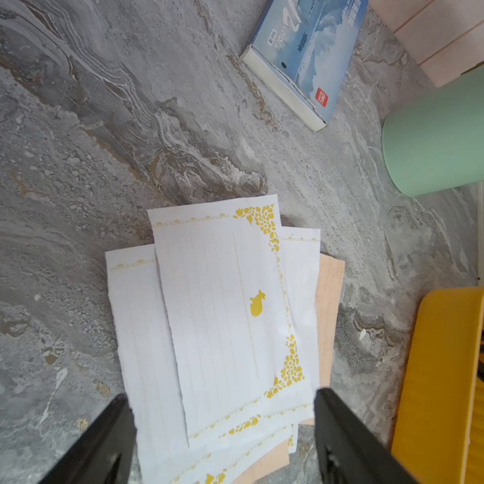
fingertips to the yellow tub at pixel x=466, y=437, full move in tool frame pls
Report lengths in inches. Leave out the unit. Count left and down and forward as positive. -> -7.8, +5.6, +2.7
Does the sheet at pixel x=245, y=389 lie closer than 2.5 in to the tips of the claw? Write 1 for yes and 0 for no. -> 0
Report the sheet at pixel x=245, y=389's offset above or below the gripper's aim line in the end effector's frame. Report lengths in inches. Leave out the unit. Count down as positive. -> +3.4
